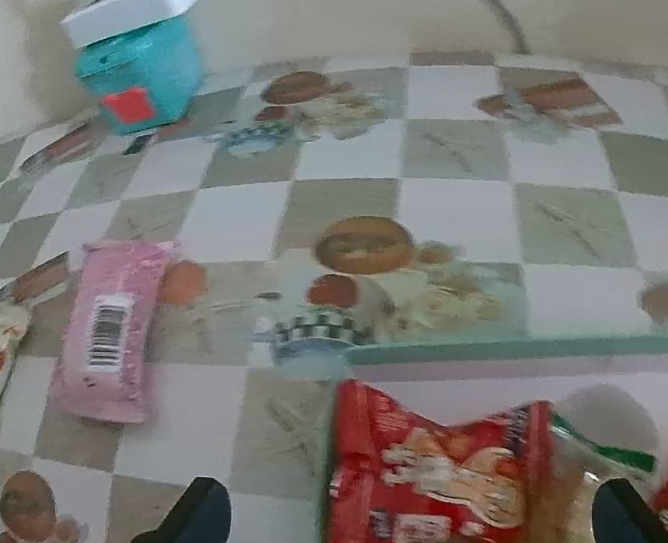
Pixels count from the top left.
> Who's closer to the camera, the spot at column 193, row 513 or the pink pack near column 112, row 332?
spot at column 193, row 513
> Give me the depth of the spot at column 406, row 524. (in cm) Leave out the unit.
13.7
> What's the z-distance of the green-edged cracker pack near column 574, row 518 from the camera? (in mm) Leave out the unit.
122
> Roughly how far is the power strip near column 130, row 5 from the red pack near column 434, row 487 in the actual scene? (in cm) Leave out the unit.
34.9
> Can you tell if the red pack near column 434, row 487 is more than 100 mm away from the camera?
yes
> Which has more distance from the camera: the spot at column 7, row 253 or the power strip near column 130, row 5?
spot at column 7, row 253
